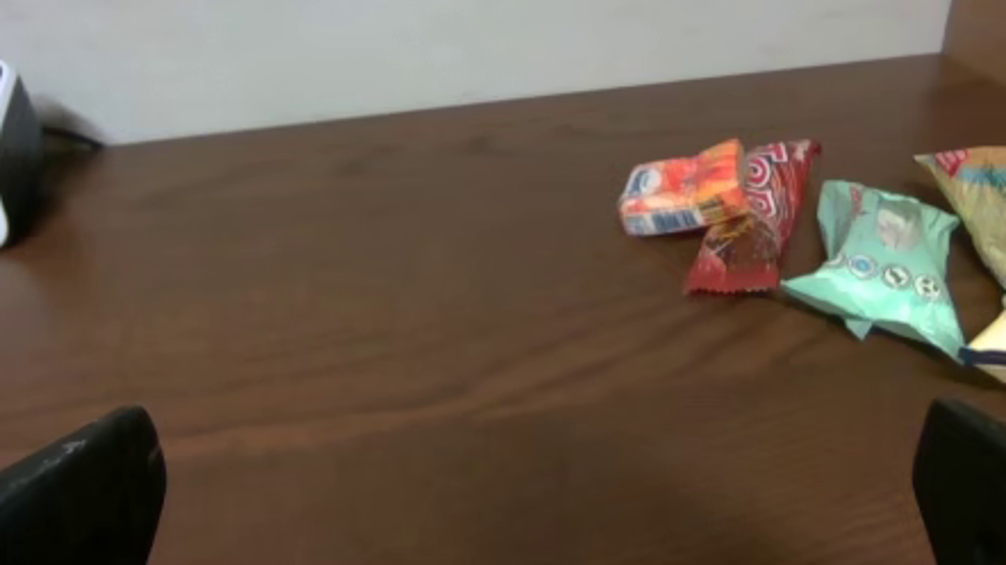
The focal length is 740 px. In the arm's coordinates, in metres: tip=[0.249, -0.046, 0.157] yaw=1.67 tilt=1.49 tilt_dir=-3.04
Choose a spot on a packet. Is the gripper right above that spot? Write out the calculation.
Packet: at (877, 285)
Where the gripper would land: below the image
Gap right in the image: about 0.159 m
Gap up in the image: about 0.228 m
Image right, in the arm's axes = (cos(yaw), sin(yaw)) = (cos(1.67), sin(1.67)) = (-0.099, 0.995)
Image up, in the arm's axes = (-sin(yaw), cos(yaw)) = (-0.995, -0.099)
Move = gap right * image right + gap up * image up = 0.159 * (-0.099, 0.995) + 0.228 * (-0.995, -0.099) = (-0.243, 0.136) m
New position = tip + move = (0.249, -0.046) + (-0.243, 0.136) = (0.006, 0.090) m
Distance to move = sqrt((-0.243)^2 + 0.136^2) = 0.278 m
Lined up (within 0.02 m)? 0.278 >= 0.02, so no
